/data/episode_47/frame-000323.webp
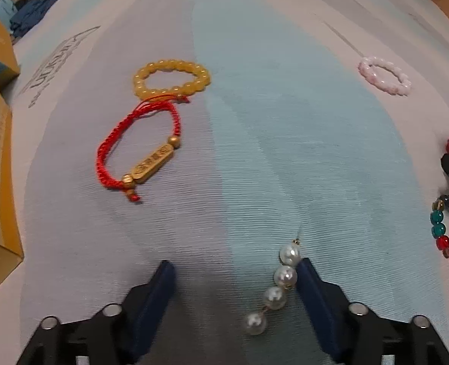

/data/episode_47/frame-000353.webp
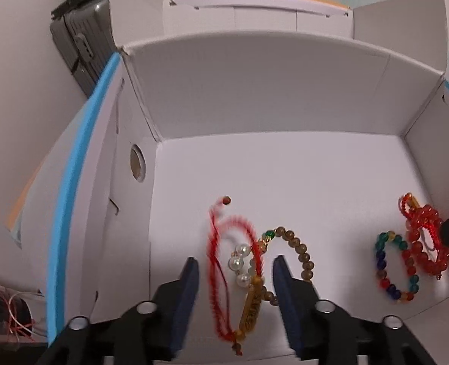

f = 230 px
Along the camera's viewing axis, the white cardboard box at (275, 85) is 200 mm out.
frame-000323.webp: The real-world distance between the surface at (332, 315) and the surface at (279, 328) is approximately 36 mm.
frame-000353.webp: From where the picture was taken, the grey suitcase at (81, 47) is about 406 mm away.
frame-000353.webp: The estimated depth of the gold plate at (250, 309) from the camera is 165 mm.
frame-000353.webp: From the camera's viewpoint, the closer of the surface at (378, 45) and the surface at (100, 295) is the surface at (100, 295).
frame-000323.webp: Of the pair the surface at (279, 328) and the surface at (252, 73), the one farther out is the surface at (252, 73).
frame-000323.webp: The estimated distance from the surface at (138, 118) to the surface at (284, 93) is 110 mm.
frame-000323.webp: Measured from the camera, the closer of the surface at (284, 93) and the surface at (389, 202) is the surface at (389, 202).
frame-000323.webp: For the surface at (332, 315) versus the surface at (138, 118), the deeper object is the surface at (138, 118).
